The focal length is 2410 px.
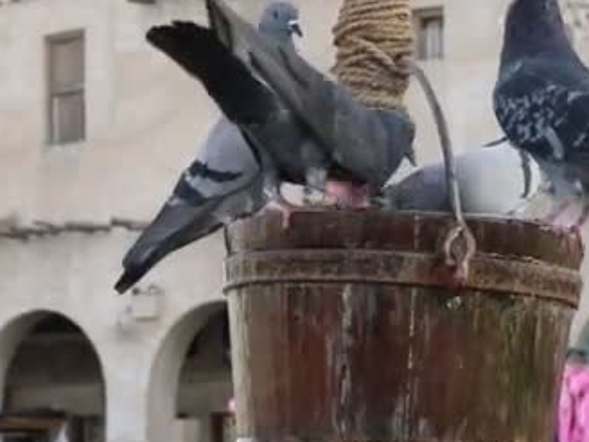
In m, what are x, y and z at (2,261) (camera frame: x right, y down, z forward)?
(-3.68, 0.51, 30.54)

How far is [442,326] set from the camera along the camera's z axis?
246 inches

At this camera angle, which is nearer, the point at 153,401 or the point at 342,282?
the point at 342,282

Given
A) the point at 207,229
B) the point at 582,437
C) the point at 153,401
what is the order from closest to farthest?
the point at 207,229 → the point at 582,437 → the point at 153,401

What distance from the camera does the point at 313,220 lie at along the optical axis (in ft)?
20.9

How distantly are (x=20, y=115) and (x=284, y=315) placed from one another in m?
24.6

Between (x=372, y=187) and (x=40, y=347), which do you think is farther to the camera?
(x=40, y=347)

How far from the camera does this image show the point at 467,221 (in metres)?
6.34

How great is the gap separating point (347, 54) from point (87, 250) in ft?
73.3

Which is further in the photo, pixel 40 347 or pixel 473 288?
pixel 40 347

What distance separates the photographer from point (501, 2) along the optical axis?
85.3 feet

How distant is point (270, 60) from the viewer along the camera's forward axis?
21.1ft

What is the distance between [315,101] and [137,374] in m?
22.4

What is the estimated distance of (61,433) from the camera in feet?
99.3

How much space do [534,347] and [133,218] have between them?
23.0 m

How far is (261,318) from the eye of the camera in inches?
252

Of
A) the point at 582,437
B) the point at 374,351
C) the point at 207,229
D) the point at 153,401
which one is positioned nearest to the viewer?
the point at 374,351

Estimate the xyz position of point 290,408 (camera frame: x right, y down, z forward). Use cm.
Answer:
(-1, 49, 631)

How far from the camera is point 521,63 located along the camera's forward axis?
26.2 ft

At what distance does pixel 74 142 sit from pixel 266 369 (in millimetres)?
24004

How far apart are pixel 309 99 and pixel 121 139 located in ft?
75.6

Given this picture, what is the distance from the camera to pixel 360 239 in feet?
20.7

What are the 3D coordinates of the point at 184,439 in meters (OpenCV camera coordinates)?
(-1.36, 2.69, 29.75)
